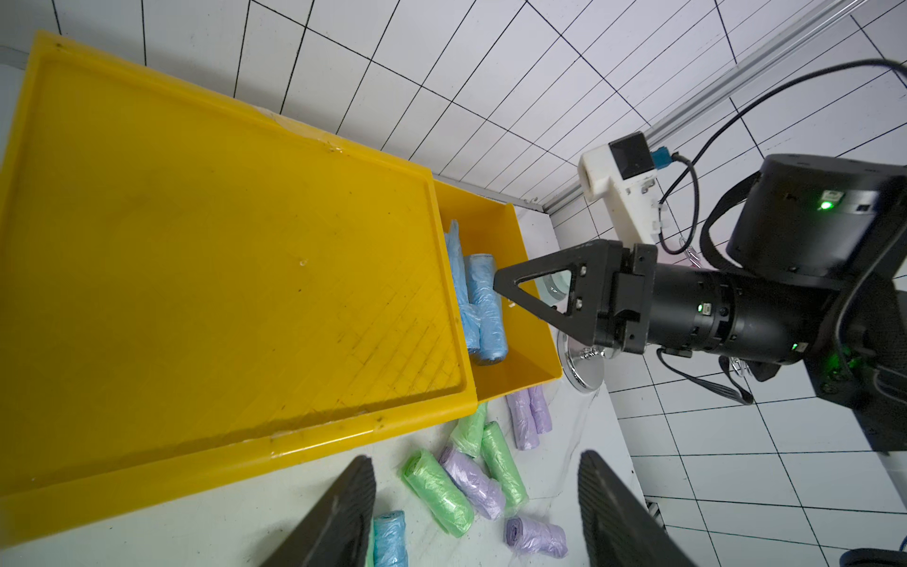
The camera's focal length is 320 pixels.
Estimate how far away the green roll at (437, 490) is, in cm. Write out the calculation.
Physical span ≈ 10.5 cm
Edges: (410, 458), (468, 528)
Span in the image = √((468 − 410)² + (528 − 458)²) = 91 px
Distance from the camera = focal length × physical span ÷ span in the image = 320 × 10.5 ÷ 91 = 36.9 cm
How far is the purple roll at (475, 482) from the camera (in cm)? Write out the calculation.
Physical span ≈ 11.1 cm
Edges: (445, 447), (501, 513)
Span in the image = √((501 − 445)² + (513 − 447)²) = 87 px
Distance from the camera = focal length × physical span ÷ span in the image = 320 × 11.1 ÷ 87 = 40.8 cm
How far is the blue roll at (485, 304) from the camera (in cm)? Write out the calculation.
Physical span ≈ 10.2 cm
Edges: (480, 254), (492, 364)
Span in the image = √((492 − 480)² + (364 − 254)²) = 111 px
Distance from the camera = focal length × physical span ÷ span in the image = 320 × 10.2 ÷ 111 = 29.4 cm
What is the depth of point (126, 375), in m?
0.12
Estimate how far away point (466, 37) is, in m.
0.42
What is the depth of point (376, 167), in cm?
23.5
